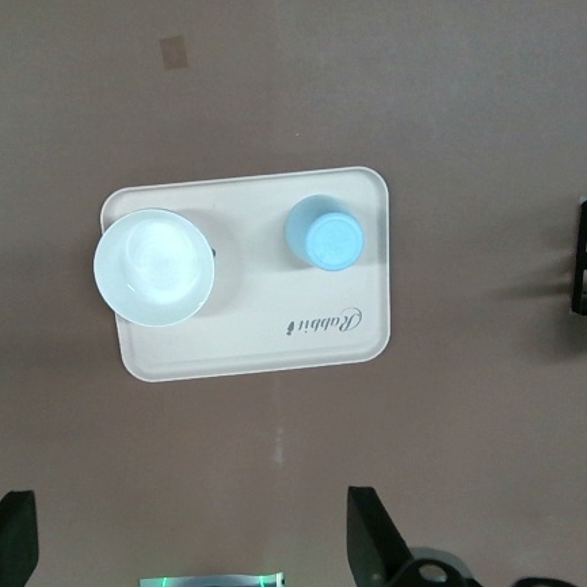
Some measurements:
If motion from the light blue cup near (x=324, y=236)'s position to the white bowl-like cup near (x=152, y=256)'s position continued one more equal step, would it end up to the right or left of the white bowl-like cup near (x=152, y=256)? Left
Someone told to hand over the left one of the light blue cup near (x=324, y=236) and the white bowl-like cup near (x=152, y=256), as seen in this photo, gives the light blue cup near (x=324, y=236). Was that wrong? Yes
